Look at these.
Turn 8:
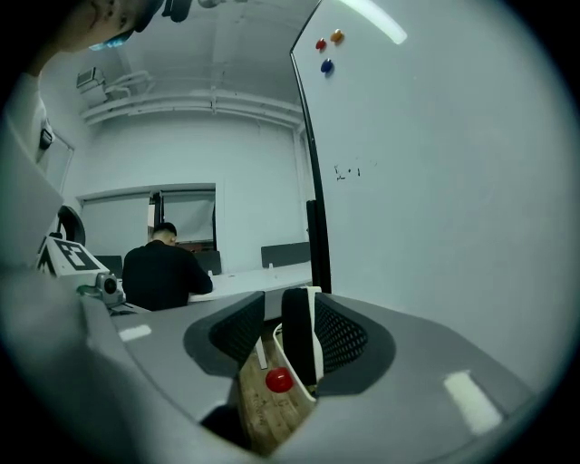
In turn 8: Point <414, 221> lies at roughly 0.10 m from the camera.
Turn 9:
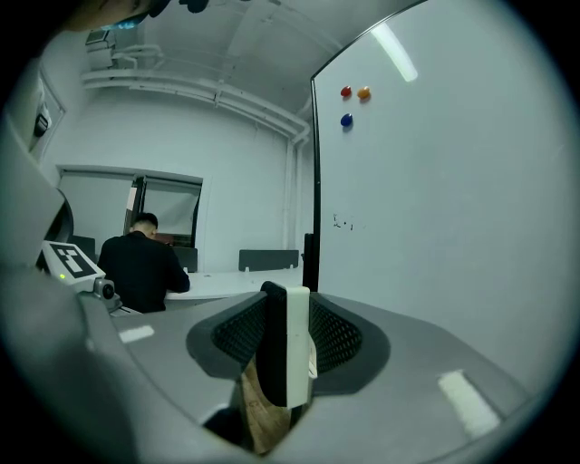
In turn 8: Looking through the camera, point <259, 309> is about 0.09 m away.
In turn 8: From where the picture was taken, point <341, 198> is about 0.18 m away.
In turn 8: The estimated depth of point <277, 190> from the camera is 1.74 m.
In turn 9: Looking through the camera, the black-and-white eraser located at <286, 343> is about 0.09 m away.
